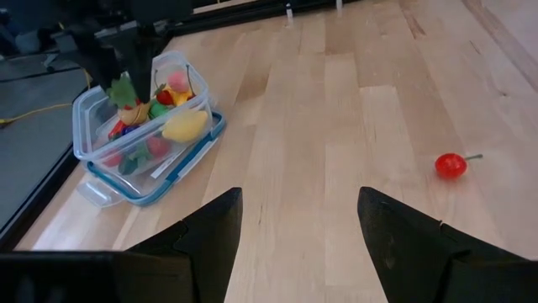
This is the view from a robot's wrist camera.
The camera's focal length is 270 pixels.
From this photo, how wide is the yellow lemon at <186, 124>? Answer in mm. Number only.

54

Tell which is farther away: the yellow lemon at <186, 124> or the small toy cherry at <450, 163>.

yellow lemon

